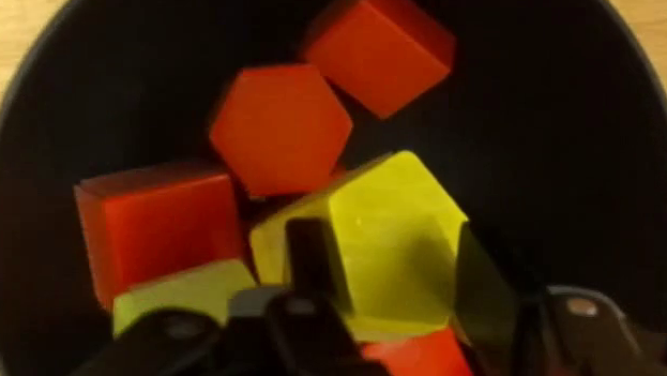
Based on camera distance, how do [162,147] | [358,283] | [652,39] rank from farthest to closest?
[652,39] > [162,147] > [358,283]

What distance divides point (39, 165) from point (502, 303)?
117 mm

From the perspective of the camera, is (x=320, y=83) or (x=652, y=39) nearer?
(x=320, y=83)

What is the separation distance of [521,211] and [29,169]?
14.4cm

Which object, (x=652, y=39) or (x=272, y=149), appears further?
(x=652, y=39)

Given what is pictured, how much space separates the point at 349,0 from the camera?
210mm

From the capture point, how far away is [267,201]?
21.7 cm

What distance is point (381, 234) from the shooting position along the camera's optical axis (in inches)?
6.70

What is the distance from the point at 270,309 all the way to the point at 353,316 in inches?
1.54

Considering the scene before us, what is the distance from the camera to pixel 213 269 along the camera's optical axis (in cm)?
19.1

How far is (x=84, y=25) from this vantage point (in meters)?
0.175

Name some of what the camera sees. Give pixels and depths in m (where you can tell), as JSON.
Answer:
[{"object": "yellow-green block", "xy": [184, 294]}, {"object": "red cube", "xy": [380, 55], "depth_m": 0.212}, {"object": "yellow block", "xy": [403, 230], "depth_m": 0.172}, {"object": "red hexagon", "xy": [282, 130], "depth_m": 0.211}, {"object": "red box", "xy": [175, 230], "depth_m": 0.194}]

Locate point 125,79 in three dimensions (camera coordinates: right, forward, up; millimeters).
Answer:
(-58, 215, 30)

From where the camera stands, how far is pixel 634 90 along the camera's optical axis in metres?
0.200

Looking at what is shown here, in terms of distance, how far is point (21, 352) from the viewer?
184mm

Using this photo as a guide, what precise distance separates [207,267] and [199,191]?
0.063 ft

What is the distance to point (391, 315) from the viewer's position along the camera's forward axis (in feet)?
0.535

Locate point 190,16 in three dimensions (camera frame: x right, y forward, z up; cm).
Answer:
(-3.9, 21.3, 4.7)
